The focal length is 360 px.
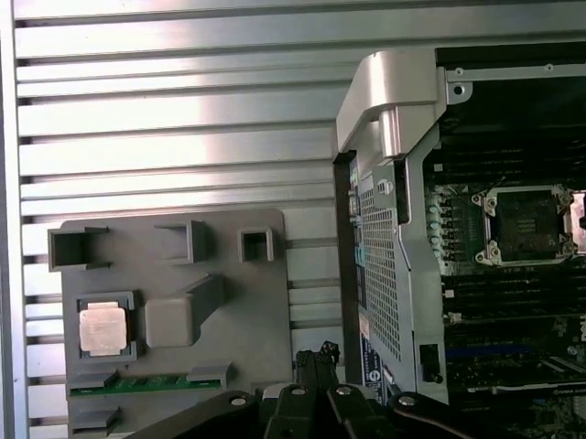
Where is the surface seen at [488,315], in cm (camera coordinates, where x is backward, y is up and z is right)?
(-33.9, -8.5, 18.5)

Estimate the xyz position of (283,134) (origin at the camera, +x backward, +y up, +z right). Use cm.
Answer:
(-36.2, 8.9, -0.9)

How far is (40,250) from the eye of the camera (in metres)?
0.359

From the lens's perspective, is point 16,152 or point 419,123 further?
point 16,152

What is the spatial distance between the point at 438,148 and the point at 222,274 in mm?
235

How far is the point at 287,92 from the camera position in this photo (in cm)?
36.3

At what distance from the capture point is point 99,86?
36.3 cm

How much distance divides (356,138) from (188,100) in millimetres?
189

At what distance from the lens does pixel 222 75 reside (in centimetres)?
36.3

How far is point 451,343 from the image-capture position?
1.108 ft

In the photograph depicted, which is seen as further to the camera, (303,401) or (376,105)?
(376,105)

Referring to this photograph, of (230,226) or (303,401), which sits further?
(230,226)

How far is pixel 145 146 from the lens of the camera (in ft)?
1.186

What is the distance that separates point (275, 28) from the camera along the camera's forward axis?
36.4cm

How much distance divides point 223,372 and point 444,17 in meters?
0.408

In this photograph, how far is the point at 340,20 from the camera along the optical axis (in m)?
0.364

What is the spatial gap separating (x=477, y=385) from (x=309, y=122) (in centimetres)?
27.1

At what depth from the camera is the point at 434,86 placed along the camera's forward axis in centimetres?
19.3

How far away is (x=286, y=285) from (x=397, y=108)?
0.210 m

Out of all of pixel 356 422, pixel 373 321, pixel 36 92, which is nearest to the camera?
pixel 356 422

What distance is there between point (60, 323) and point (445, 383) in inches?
13.86

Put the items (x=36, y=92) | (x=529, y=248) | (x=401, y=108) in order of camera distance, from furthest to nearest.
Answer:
(x=36, y=92) → (x=529, y=248) → (x=401, y=108)

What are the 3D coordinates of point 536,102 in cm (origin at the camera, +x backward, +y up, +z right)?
(-25.2, 8.5, 17.1)
